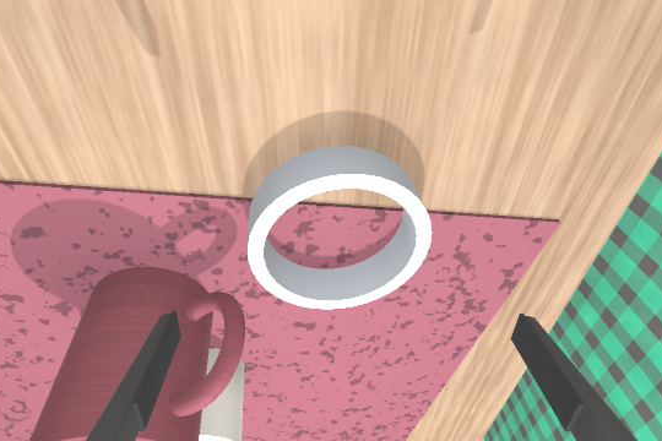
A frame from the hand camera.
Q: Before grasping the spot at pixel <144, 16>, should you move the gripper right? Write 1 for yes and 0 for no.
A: 0
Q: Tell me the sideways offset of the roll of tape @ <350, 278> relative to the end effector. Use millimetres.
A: right 11 millimetres
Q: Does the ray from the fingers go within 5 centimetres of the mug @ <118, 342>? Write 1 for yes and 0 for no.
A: 0
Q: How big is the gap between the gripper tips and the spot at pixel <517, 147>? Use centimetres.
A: approx. 13.8 centimetres
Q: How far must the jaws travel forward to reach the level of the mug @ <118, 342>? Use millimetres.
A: approx. 43 millimetres
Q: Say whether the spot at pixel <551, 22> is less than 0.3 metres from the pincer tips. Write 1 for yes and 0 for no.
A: 1
